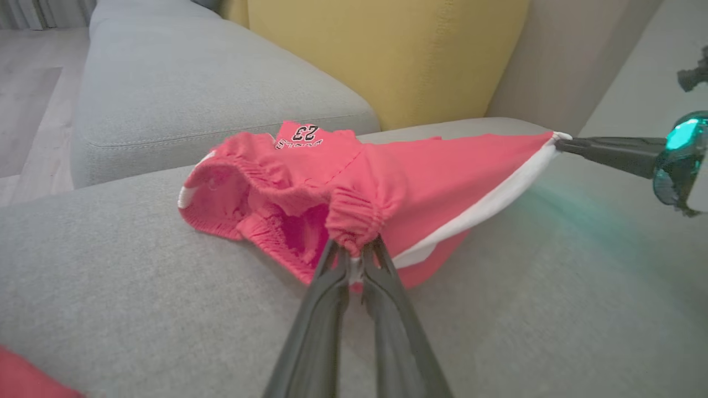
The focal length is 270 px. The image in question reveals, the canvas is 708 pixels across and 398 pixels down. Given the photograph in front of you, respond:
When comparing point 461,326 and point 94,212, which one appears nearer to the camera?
point 461,326

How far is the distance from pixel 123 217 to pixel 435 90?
1.902 feet

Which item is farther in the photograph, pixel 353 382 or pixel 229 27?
pixel 229 27

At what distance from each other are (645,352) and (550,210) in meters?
0.149

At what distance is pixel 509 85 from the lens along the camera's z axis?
696 mm

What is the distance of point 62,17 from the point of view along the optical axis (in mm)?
2146

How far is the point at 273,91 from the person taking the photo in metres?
0.518

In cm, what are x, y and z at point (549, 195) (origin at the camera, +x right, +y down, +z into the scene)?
(23.1, -1.9, 31.4)

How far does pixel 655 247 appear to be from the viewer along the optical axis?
0.910 feet

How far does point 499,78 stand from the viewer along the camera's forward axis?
68.0 centimetres

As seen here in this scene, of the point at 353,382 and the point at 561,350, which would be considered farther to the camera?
the point at 561,350

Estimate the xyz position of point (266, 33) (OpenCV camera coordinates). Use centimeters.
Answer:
(-35.4, -72.0, 107.7)

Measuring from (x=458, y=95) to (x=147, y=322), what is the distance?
26.76 inches

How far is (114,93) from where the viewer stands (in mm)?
436

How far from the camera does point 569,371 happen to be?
0.162 metres

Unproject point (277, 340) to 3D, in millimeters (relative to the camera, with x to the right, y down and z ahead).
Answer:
(-43, 73, 151)

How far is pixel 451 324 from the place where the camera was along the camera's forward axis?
173mm

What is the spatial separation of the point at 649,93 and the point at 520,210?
0.749 metres

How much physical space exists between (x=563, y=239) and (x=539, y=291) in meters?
0.086

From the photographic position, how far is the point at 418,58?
0.547m

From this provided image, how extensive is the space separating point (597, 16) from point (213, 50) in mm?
856

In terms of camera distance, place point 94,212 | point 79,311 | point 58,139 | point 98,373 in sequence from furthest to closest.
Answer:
point 58,139, point 94,212, point 79,311, point 98,373

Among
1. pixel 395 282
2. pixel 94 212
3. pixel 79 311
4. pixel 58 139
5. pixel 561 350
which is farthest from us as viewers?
pixel 58 139
